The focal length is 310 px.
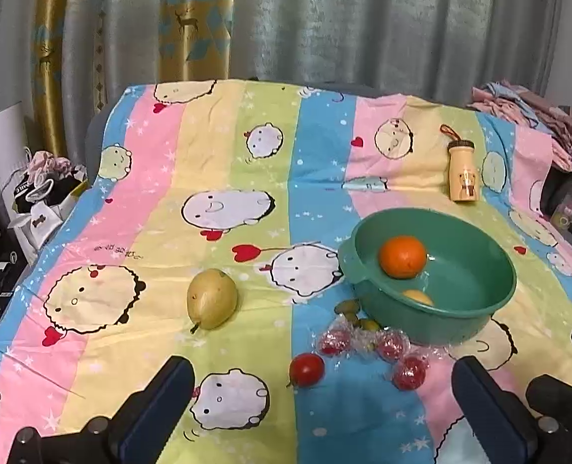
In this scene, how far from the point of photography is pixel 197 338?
310 millimetres

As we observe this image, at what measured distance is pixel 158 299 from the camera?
35.4 cm

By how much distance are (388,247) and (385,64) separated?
901 millimetres

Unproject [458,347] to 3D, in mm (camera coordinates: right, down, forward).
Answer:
(195, 129, 292)

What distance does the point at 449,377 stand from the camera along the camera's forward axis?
0.26m

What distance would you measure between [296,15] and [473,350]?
104.6cm

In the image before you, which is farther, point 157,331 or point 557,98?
point 557,98

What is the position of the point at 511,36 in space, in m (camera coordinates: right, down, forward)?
(0.947, -0.935, 0.894)

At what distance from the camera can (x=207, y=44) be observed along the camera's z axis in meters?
0.86

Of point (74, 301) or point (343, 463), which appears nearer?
point (343, 463)

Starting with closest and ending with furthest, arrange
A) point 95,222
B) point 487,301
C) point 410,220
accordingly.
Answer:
1. point 487,301
2. point 410,220
3. point 95,222

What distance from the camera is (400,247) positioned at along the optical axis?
1.260 feet

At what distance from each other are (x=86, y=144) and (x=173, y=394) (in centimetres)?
73.9

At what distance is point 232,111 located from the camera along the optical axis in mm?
613

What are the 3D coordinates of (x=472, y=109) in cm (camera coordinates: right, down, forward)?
(53.1, -38.4, 74.3)

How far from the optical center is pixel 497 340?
294mm

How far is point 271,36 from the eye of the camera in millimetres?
856

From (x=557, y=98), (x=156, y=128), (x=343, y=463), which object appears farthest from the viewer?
(x=557, y=98)

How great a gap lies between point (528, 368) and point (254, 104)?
26.10 inches

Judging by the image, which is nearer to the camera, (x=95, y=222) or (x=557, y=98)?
(x=95, y=222)

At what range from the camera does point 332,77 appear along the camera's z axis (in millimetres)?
964

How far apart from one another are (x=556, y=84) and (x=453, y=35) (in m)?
0.62

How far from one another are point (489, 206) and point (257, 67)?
0.80m
